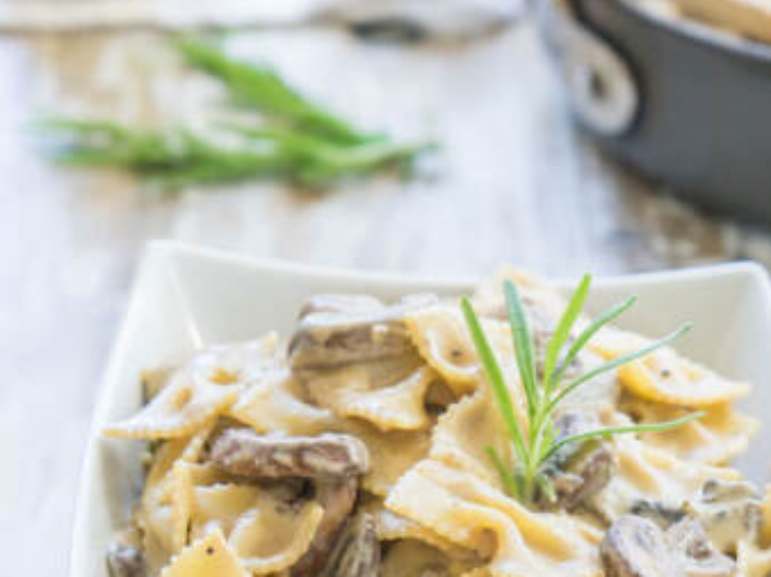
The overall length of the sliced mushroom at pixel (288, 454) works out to 3.2 cm.
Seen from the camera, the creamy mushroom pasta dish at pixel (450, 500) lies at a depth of 48.8 cm.
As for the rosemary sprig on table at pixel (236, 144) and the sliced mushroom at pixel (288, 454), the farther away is the rosemary sprig on table.
